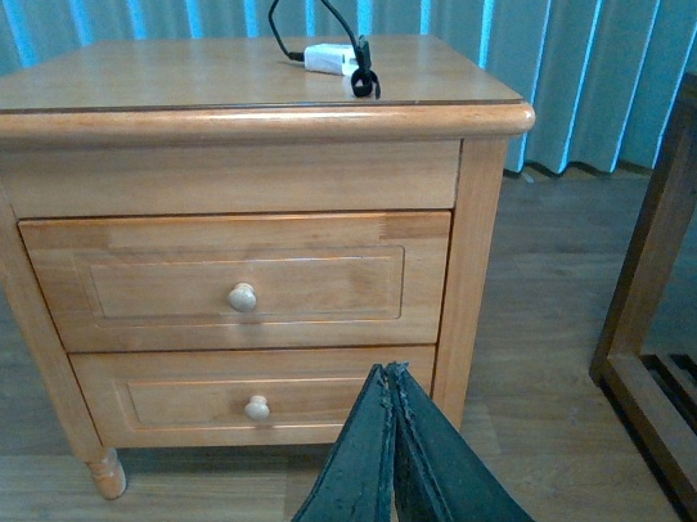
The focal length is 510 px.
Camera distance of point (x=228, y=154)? 40.0 centimeters or so.
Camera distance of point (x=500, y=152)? 41.2 centimeters or so.
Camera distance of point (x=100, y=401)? 53.7 centimeters or so.
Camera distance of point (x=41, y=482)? 65.3 centimeters or so.
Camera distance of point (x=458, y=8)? 134.8 centimeters or so.
